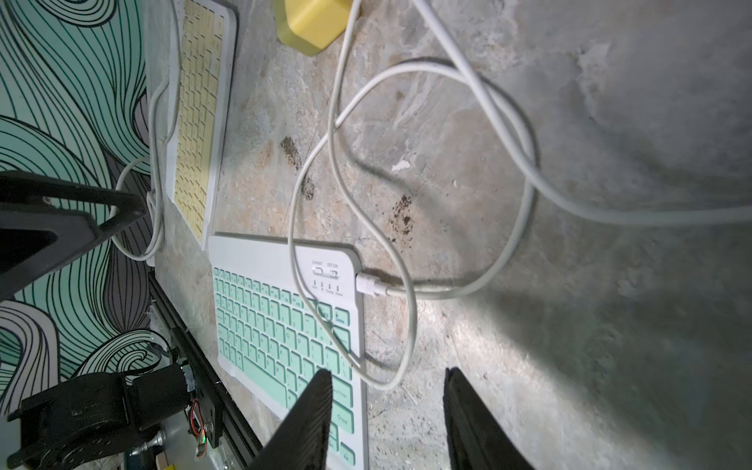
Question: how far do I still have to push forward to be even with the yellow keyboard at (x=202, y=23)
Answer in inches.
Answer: 10.5

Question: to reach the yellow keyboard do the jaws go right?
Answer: nope

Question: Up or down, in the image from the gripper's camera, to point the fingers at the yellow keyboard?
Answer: up

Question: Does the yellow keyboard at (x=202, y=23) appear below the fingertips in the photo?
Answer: nope

